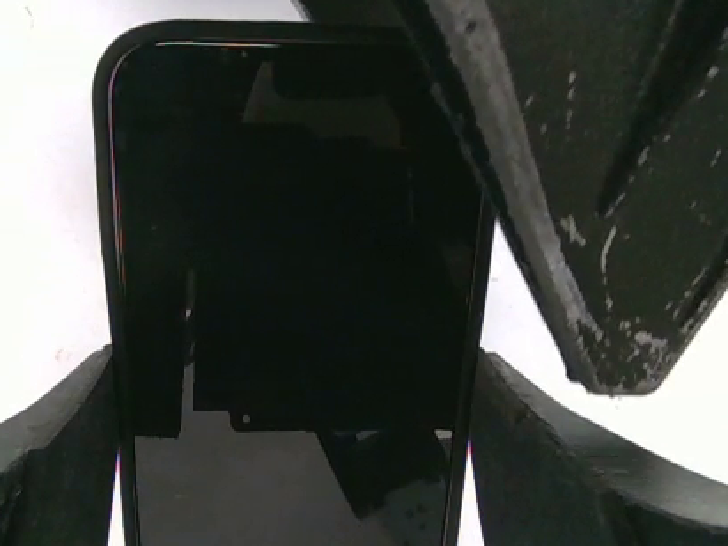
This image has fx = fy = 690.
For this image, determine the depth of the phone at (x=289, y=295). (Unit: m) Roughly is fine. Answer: 0.14 meters
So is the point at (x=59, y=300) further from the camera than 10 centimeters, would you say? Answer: Yes
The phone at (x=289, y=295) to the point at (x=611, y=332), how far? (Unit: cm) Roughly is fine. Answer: 6 centimeters
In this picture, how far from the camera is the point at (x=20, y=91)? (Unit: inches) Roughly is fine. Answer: 12 inches
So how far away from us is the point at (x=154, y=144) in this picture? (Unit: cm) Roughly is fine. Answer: 13 centimeters
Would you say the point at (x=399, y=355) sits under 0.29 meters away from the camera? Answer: Yes
